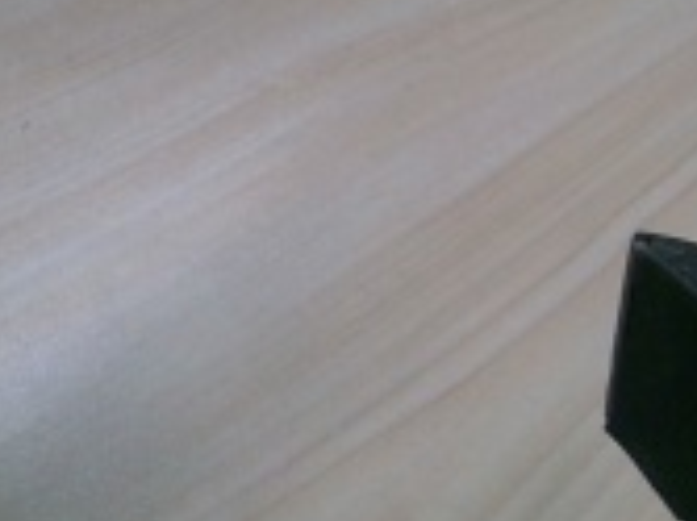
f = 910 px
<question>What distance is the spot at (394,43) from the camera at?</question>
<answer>The z-distance from the camera to the spot at (394,43) is 7.6 inches.</answer>
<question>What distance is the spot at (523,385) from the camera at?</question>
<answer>The z-distance from the camera to the spot at (523,385) is 6.6 inches.</answer>
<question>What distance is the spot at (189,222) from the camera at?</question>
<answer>The z-distance from the camera to the spot at (189,222) is 6.2 inches.</answer>
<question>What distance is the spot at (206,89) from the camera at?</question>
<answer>The z-distance from the camera to the spot at (206,89) is 6.7 inches.</answer>
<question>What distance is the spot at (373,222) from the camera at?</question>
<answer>The z-distance from the camera to the spot at (373,222) is 6.8 inches.</answer>
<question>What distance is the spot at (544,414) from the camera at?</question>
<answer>The z-distance from the camera to the spot at (544,414) is 6.6 inches.</answer>
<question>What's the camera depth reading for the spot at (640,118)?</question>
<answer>The distance between the lens and the spot at (640,118) is 8.3 inches.</answer>
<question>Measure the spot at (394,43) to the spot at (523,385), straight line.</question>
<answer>Measured point to point, the spot at (394,43) and the spot at (523,385) are 3.0 inches apart.</answer>
